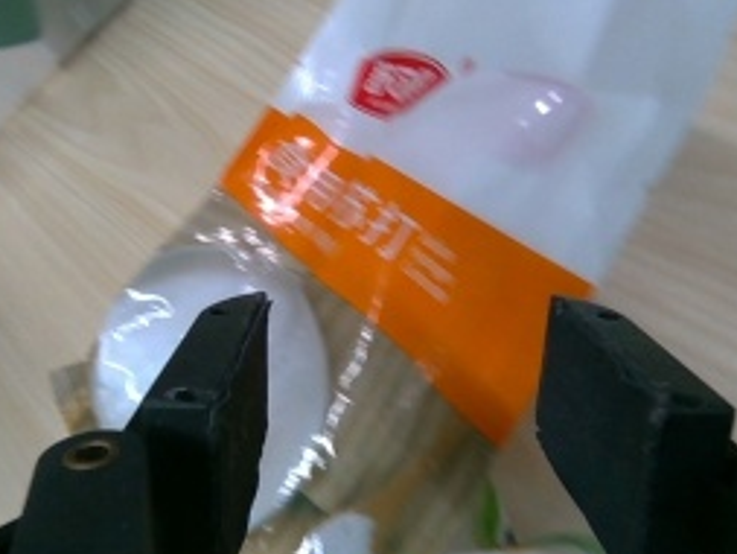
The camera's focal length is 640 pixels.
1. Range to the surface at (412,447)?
The camera is 6 inches from the surface at (412,447).
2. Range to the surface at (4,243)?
The camera is 11 inches from the surface at (4,243).
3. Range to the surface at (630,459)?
The camera is 3 inches from the surface at (630,459).
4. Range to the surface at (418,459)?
The camera is 5 inches from the surface at (418,459).
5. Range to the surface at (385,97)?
The camera is 8 inches from the surface at (385,97).
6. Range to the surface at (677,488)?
The camera is 3 inches from the surface at (677,488).
